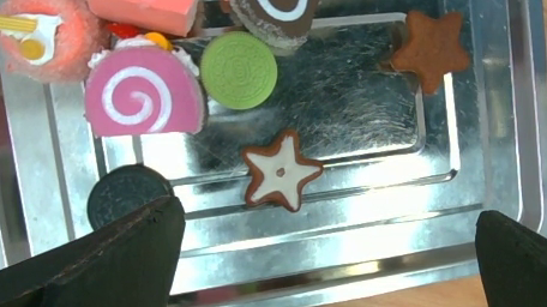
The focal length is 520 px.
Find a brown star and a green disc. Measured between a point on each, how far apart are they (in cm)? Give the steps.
Brown star: at (427, 50), depth ≈ 31.4 cm
Green disc: at (238, 70), depth ≈ 30.1 cm
Offset in the image plane ≈ 11.3 cm
Depth offset = 31.4 − 30.1 = 1.3 cm
Total distance = √(offset in the image plane² + depth offset²) = √(11.3² + 1.3²) = 11.4 cm
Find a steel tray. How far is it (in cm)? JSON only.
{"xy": [515, 74], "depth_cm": 34.4}
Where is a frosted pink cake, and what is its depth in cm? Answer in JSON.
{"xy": [47, 32], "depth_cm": 25.9}
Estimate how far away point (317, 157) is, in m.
0.324
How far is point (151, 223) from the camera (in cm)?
12.6
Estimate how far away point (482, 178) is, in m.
0.348
